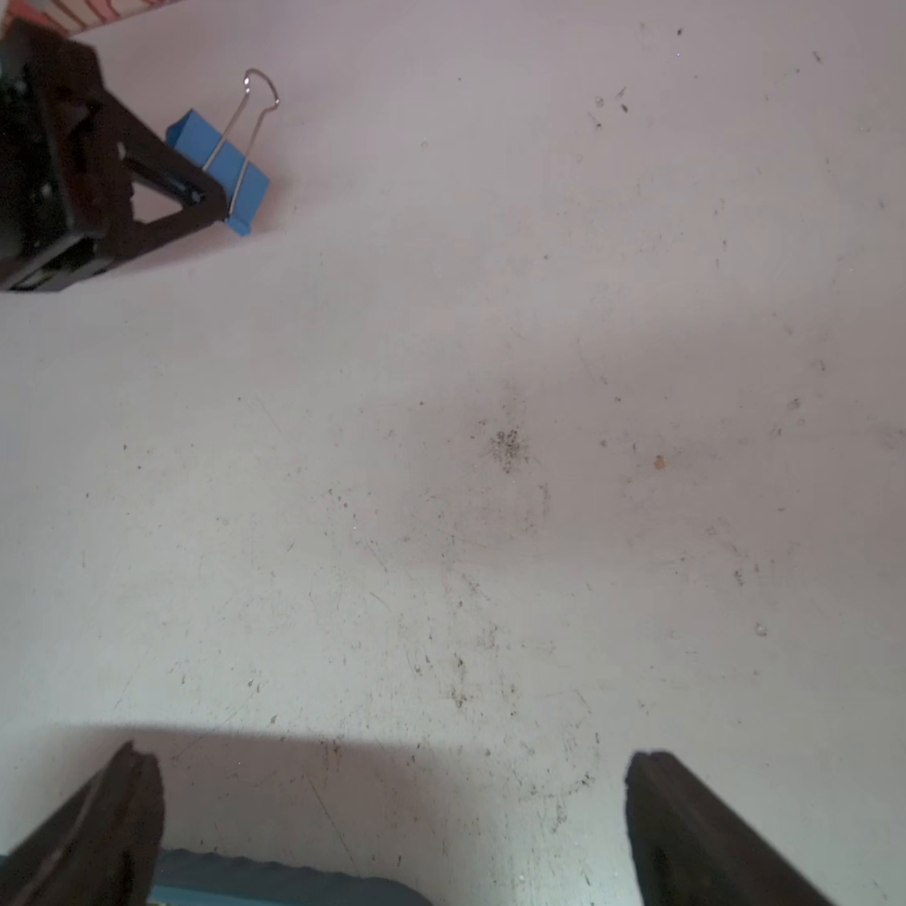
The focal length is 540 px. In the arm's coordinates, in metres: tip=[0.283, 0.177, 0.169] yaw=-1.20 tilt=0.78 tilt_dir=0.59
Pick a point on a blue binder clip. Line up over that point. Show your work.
Blue binder clip: pixel (197, 141)
Spot straight below the gripper: (479, 708)
Error right in the image: about -0.137 m
Error up in the image: about 0.265 m
Image right, in the arm's axes = (cos(yaw), sin(yaw)) = (cos(-1.20), sin(-1.20)) = (0.362, -0.932)
Image up, in the arm's axes = (-sin(yaw), cos(yaw)) = (0.932, 0.362)
Move = error right * image right + error up * image up = -0.137 * (0.362, -0.932) + 0.265 * (0.932, 0.362) = (0.197, 0.224) m
Goal = tip + move = (0.283, 0.177) + (0.197, 0.224) = (0.480, 0.401) m
Length of the move = sqrt(0.197^2 + 0.224^2) = 0.298 m
Already lined up (within 0.02 m)? 0.298 >= 0.02, so no
